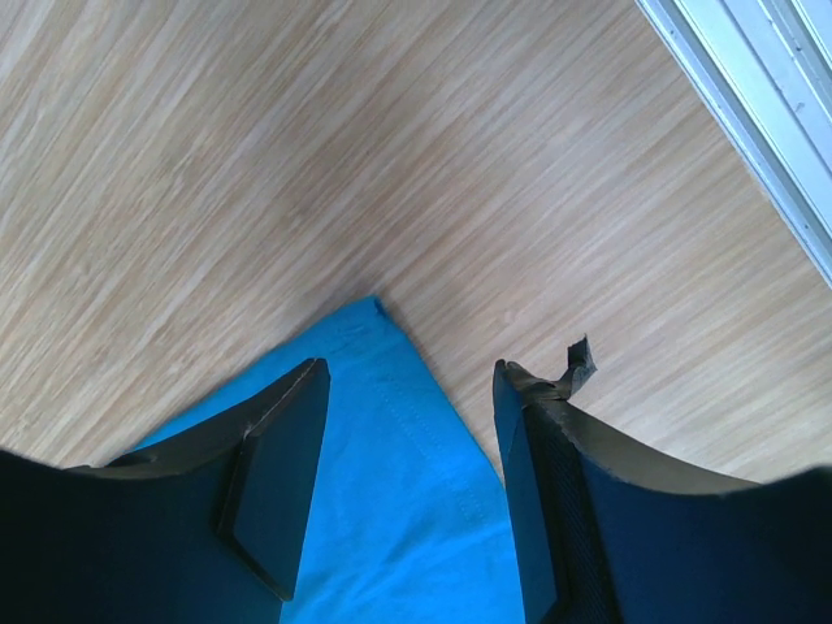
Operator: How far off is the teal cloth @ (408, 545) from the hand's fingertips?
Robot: 11cm
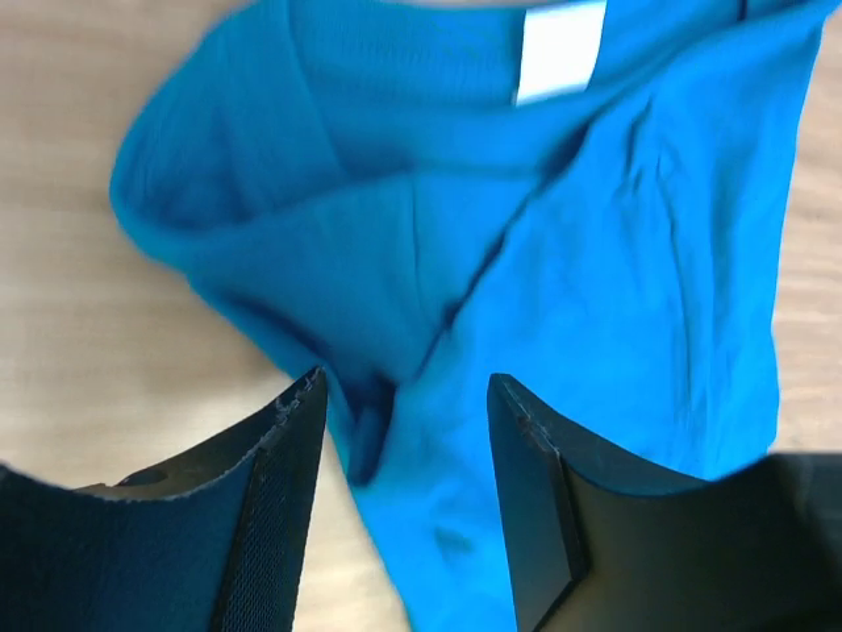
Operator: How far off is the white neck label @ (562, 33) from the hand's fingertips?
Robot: 11cm
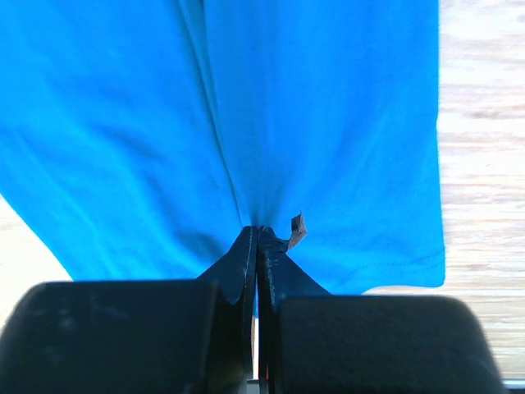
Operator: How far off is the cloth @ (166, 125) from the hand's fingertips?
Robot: 6cm
